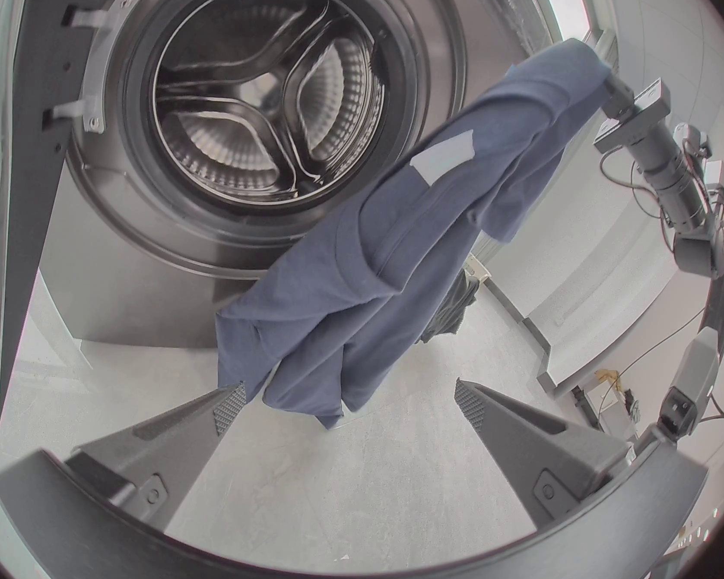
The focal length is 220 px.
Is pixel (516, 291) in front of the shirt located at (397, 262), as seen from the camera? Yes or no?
No
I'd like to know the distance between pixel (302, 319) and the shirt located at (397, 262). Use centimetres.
10 cm
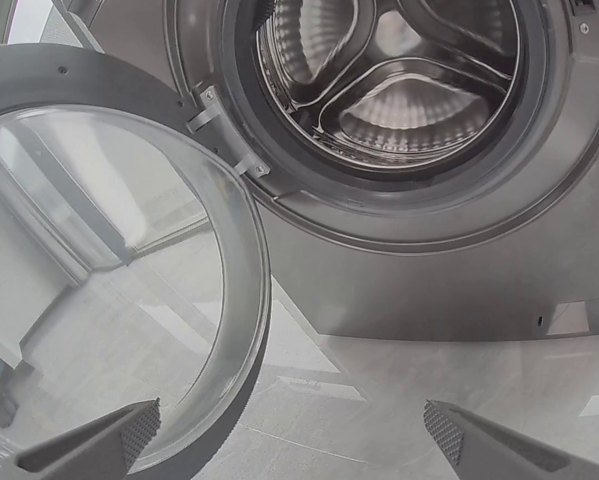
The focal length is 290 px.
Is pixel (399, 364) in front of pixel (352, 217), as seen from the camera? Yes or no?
No
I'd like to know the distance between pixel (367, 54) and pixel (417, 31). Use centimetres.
10 cm
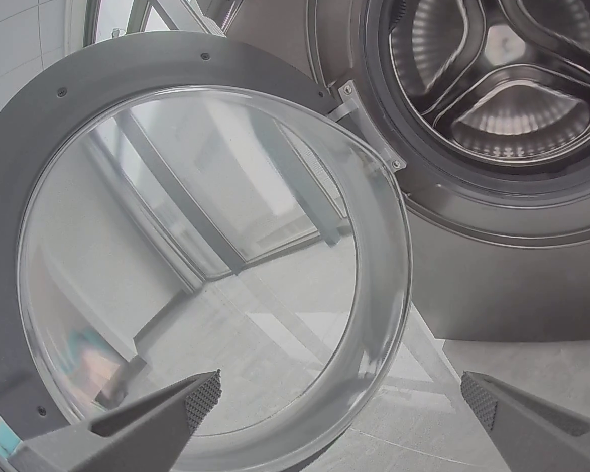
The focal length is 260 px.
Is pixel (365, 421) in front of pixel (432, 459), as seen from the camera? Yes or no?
No
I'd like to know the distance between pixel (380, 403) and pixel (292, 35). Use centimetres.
66 cm
